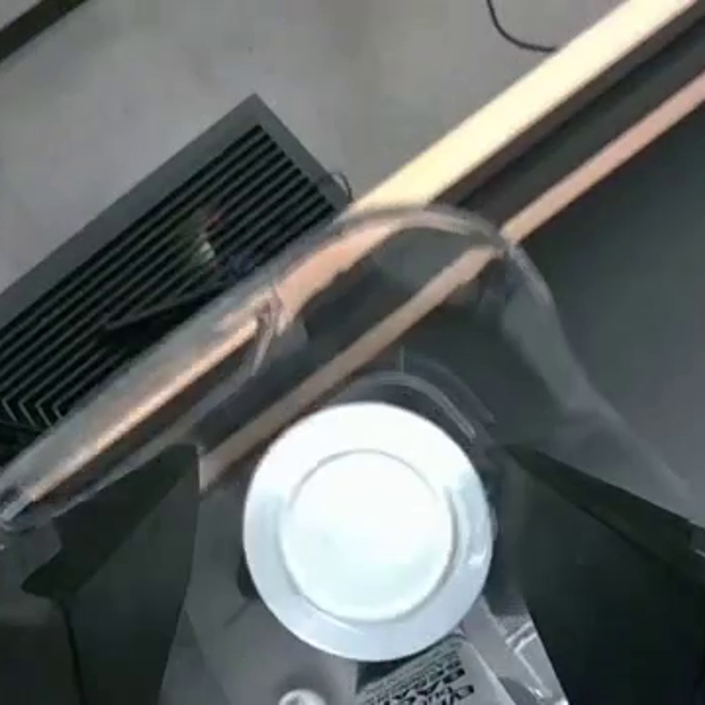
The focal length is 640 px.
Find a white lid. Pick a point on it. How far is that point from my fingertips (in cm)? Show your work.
Where the fingertips would meet: at (350, 469), depth: about 11.0 cm
White lid: at (367, 521), depth: about 9.0 cm
Forward = object depth - fingertip depth = 9.0 - 11.0 = -2.0 cm
Right of the fingertips: about 0.1 cm
Down from the fingertips: about 0.4 cm
Straight-line distance = sqrt(forward^2 + right^2 + down^2) = sqrt((-2.0)^2 + 0.1^2 + 0.4^2) = 2.0 cm
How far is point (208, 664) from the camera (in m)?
0.22
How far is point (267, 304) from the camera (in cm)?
13.4
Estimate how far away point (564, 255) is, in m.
0.23
